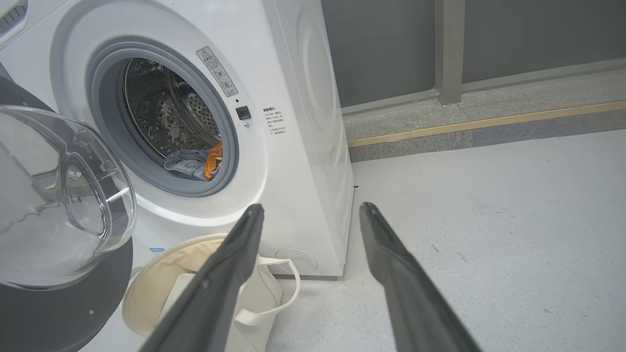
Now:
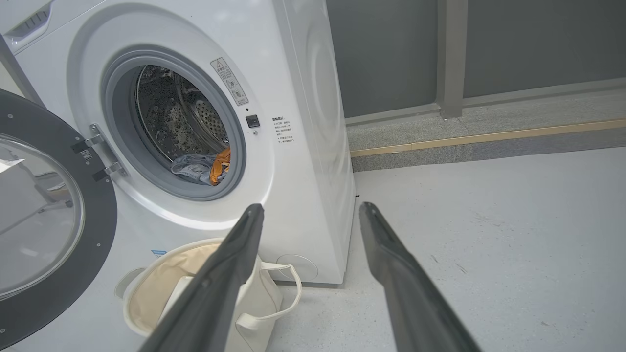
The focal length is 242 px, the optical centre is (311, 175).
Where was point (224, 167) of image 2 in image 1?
[217, 161]
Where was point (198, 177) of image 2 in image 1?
[192, 172]
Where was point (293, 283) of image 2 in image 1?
[292, 277]
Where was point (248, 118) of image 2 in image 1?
[239, 110]
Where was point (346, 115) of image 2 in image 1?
[342, 104]
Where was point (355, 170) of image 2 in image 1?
[353, 160]
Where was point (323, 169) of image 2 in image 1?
[318, 160]
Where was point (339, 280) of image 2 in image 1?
[339, 273]
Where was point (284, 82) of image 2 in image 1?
[274, 70]
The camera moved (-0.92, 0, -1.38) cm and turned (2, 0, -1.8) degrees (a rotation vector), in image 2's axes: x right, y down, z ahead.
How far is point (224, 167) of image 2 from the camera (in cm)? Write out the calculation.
Same point in image 1: (217, 161)
Lens distortion: small
Corrected for the turn = (217, 161) rotated by (-2, 0, 1.8) degrees = (218, 167)
Parallax in x = 218 - 224 = -6 px, too small to triangulate
Estimated depth: about 60.5 cm
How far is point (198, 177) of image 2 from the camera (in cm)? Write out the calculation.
Same point in image 1: (192, 172)
Lens distortion: small
Corrected for the turn = (192, 172) rotated by (-2, 0, 1.8) degrees = (192, 177)
Parallax in x = 192 - 198 = -6 px, too small to triangulate
Estimated depth: about 62.7 cm
